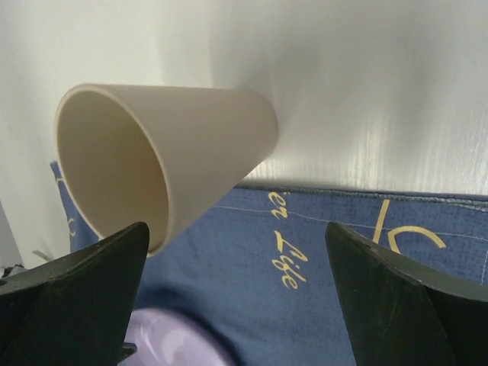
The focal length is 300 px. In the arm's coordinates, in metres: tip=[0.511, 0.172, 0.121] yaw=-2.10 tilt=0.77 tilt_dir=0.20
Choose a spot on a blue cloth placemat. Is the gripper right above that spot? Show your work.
Blue cloth placemat: pixel (248, 271)
Spot straight below the gripper: (306, 178)
Offset right in the image ~ -0.050 m
Offset up in the image ~ -0.102 m
Image right, in the arm's axes = (cos(yaw), sin(yaw)) = (cos(-2.10), sin(-2.10)) = (-0.505, -0.863)
Image up, in the arm's axes = (-sin(yaw), cos(yaw)) = (0.863, -0.505)
Move = offset right * image right + offset up * image up = -0.050 * (-0.505, -0.863) + (-0.102) * (0.863, -0.505) = (-0.063, 0.095) m
New position = tip + move = (0.511, 0.172) + (-0.063, 0.095) = (0.448, 0.267) m
Length of the move = sqrt((-0.063)**2 + 0.095**2) = 0.114 m
Lined up (within 0.02 m)? 0.114 >= 0.02, so no
